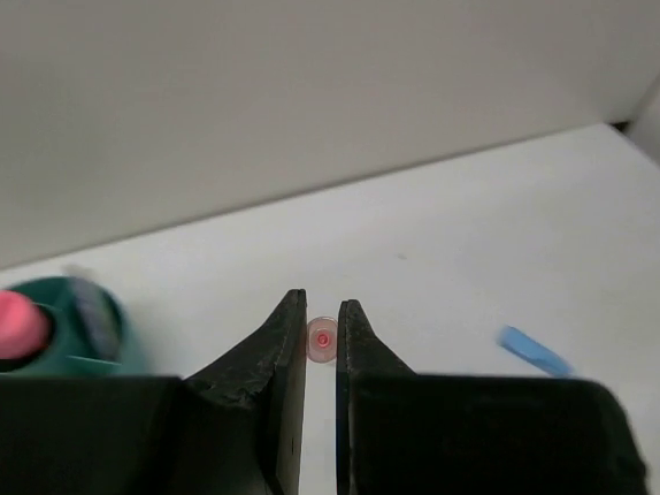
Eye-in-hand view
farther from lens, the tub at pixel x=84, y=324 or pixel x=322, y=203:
pixel x=322, y=203
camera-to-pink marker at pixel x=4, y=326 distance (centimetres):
32.0
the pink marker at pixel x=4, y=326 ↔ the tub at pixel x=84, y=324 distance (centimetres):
9.6
